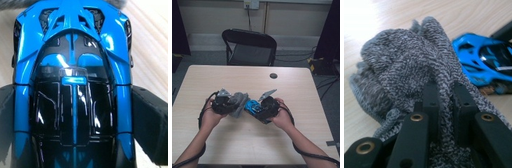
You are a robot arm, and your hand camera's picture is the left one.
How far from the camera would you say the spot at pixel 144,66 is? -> approximately 17.9 cm
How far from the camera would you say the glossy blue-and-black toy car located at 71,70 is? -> approximately 7.9 cm
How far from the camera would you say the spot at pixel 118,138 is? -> approximately 8.2 cm
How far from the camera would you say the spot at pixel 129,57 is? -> approximately 8.6 cm
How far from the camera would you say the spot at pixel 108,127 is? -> approximately 8.1 cm
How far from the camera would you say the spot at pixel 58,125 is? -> approximately 7.4 cm
